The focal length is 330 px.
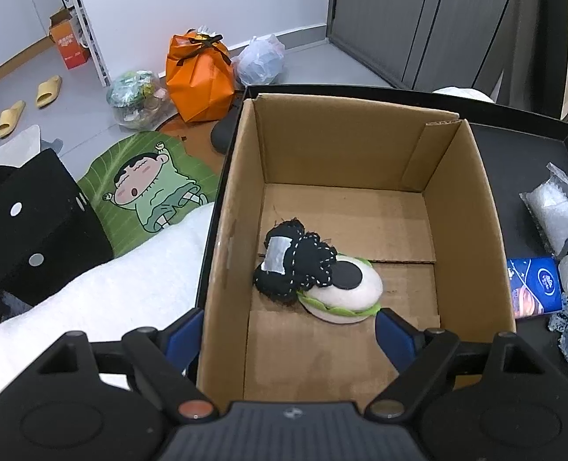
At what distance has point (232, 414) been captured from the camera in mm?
57

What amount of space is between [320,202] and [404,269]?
0.09m

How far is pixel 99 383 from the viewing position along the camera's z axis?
0.200 feet

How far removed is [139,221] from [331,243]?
68.3cm

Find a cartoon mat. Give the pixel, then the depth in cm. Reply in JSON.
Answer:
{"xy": [147, 189], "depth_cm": 84.2}

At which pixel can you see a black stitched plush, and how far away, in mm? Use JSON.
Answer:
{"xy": [292, 263], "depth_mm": 206}

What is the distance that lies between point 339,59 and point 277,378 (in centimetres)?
128.1

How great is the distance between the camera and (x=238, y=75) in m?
0.96

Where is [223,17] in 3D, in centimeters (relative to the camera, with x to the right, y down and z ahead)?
(-21.5, -74.7, 95.8)

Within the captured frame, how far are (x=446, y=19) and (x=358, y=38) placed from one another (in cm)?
44.7

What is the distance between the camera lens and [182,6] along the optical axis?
0.84 metres

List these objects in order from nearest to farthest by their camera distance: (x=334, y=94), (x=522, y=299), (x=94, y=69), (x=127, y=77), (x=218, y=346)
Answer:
(x=218, y=346)
(x=522, y=299)
(x=334, y=94)
(x=127, y=77)
(x=94, y=69)

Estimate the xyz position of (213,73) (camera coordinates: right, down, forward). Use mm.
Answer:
(-206, -458, 862)

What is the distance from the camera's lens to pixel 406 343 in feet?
0.32

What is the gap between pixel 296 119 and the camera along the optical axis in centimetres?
21.7

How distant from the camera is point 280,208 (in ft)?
0.87

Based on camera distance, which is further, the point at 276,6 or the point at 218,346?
the point at 276,6

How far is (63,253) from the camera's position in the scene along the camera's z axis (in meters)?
0.59

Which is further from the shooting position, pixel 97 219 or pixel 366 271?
pixel 97 219

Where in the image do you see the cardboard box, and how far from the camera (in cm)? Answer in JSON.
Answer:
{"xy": [463, 215], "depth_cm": 19.4}

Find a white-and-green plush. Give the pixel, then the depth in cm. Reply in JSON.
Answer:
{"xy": [347, 294], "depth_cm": 20.1}
